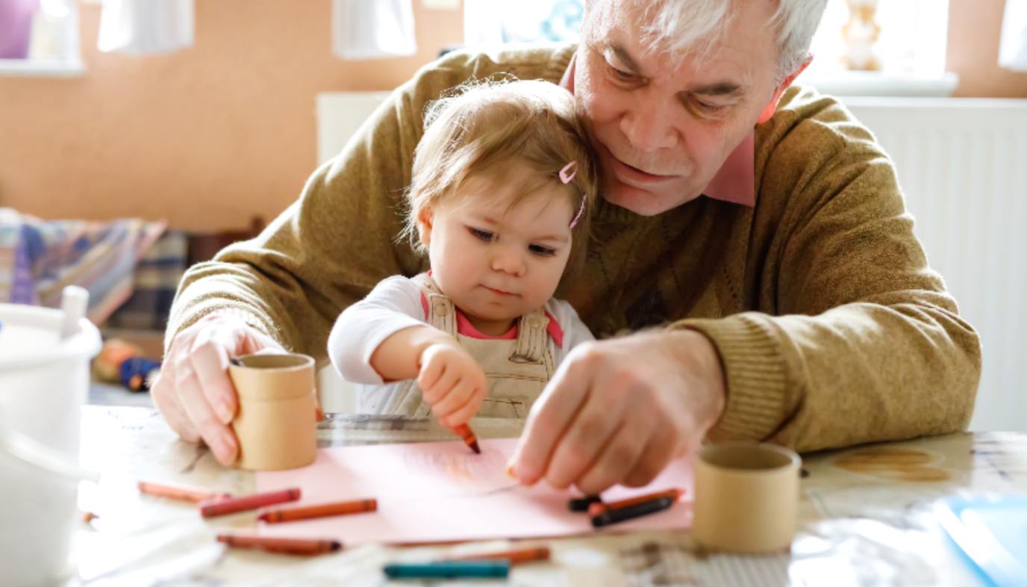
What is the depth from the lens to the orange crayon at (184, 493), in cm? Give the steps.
Edge pixels: (137, 484), (230, 497)
Real span across the view ≈ 7.8 cm
Span in pixels = √((230 − 137)² + (497 − 484)²) = 94 px
Focal length ≈ 940 px
Distance from the camera = focal length × real span / span in pixels = 940 × 7.8 / 94 = 78.0 cm
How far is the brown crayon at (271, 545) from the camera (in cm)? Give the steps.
Edge pixels: (217, 540), (341, 547)
Real span across the view ≈ 9.0 cm
Span in pixels = √((341 − 217)² + (547 − 540)²) = 124 px
Distance from the camera = focal length × real span / span in pixels = 940 × 9.0 / 124 = 68.2 cm
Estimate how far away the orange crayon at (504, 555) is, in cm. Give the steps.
Edge pixels: (448, 558), (547, 547)
Real span across the view ≈ 7.1 cm
Span in pixels = √((547 − 448)² + (558 − 547)²) = 100 px
Distance from the camera = focal length × real span / span in pixels = 940 × 7.1 / 100 = 66.7 cm
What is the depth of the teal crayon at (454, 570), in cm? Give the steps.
Edge pixels: (383, 569), (508, 569)
Real span across the view ≈ 8.6 cm
Span in pixels = 508 − 383 = 125 px
Distance from the camera = focal length × real span / span in pixels = 940 × 8.6 / 125 = 64.7 cm
